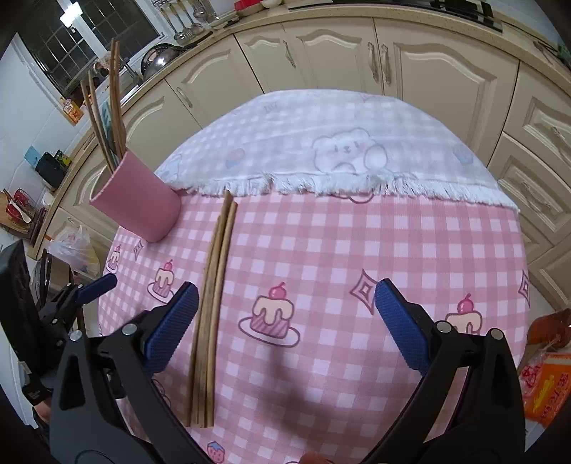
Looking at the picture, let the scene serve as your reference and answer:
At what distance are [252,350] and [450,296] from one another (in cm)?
16.2

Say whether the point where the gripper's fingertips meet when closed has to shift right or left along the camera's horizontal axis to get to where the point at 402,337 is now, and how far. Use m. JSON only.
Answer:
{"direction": "right", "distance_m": 0.049}

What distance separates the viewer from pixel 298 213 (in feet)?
0.675

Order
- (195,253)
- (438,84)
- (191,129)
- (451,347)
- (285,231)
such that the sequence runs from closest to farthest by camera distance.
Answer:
(451,347)
(285,231)
(195,253)
(438,84)
(191,129)

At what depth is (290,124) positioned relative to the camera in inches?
10.78

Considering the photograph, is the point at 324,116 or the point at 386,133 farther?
the point at 324,116

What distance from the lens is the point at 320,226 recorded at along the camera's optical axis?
0.192m

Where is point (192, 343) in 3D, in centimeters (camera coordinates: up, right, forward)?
(-12.0, -9.3, 17.5)

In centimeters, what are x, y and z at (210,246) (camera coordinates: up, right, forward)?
(-2.8, -8.1, 22.0)

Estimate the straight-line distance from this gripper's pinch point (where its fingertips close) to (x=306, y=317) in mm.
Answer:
50

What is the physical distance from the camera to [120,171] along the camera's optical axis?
0.182 m

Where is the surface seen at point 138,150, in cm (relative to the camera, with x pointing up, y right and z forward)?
(35.1, -75.2, 88.4)

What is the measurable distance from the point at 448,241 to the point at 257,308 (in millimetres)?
168

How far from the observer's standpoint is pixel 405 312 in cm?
7.9

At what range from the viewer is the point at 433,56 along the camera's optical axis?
1.144 feet

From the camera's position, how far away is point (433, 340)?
6.1 cm

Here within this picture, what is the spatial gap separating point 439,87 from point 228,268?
656 millimetres

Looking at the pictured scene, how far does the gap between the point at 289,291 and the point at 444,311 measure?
0.126 m

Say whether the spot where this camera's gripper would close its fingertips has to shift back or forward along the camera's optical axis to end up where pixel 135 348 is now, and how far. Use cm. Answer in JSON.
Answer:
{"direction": "back", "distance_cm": 7.3}

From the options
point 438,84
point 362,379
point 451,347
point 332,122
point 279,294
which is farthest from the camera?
point 438,84

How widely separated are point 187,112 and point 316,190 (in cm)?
107.0

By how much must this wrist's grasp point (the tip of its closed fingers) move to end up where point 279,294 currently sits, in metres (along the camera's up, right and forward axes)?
(-0.025, -0.008, 0.045)

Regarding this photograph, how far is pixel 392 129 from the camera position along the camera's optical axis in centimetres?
21.3

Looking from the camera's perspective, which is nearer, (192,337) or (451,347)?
(451,347)

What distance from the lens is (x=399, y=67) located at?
0.463 m

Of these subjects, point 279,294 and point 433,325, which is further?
point 279,294

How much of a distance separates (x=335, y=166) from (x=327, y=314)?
5.53 inches
